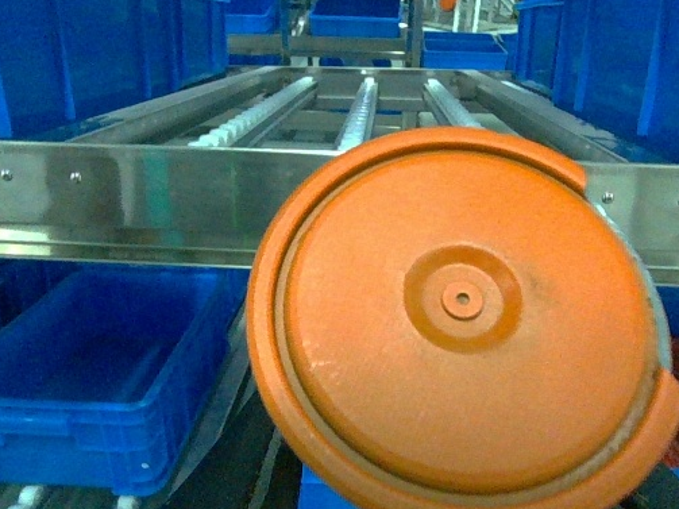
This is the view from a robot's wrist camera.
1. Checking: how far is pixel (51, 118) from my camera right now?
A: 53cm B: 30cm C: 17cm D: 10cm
A
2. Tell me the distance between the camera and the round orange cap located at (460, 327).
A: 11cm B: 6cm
B
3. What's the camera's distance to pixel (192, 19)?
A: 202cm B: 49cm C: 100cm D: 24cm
C
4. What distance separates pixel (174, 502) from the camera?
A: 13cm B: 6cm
B
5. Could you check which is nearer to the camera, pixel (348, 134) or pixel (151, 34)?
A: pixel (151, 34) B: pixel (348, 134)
B
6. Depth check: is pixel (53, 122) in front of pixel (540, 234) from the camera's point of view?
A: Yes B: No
B
